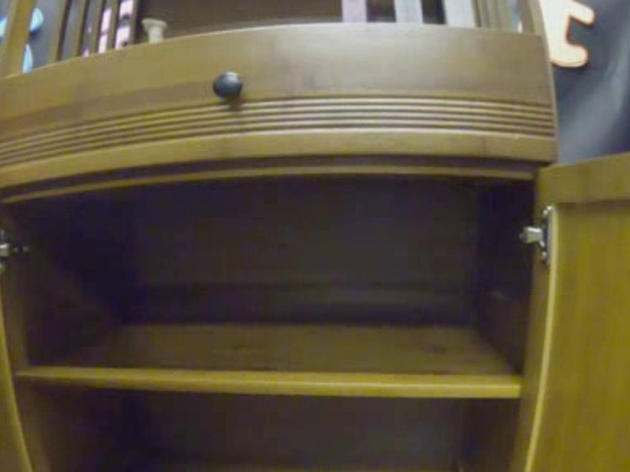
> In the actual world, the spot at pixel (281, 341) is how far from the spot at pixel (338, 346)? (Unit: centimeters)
about 7.5 centimetres
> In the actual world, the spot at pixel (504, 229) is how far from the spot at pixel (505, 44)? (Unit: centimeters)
about 23.3 centimetres
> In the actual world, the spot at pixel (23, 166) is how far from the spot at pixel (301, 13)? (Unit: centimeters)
about 55.9 centimetres
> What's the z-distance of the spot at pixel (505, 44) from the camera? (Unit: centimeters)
about 41.6 centimetres
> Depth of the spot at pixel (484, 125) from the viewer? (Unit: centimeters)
about 41.7 centimetres
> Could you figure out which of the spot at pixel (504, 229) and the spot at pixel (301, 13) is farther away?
the spot at pixel (301, 13)
